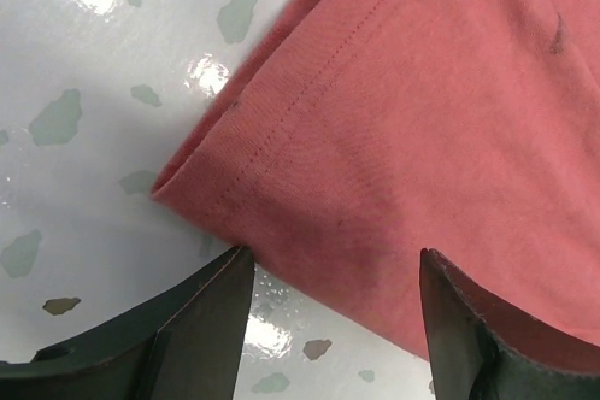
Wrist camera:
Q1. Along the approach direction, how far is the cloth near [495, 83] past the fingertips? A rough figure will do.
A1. Around 74 mm

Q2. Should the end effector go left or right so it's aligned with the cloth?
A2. Right

